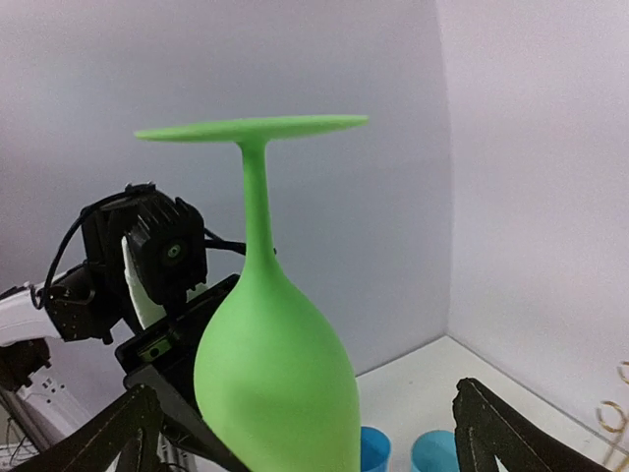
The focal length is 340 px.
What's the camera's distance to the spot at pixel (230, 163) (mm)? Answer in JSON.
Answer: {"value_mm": 545}
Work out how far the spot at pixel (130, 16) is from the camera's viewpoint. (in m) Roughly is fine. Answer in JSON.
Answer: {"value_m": 0.41}
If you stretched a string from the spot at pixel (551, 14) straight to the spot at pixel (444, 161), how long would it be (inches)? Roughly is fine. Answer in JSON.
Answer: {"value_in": 16}
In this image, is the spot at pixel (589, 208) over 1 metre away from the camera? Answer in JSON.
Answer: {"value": false}
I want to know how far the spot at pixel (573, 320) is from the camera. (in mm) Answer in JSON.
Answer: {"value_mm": 500}
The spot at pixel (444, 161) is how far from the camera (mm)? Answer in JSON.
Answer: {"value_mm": 725}
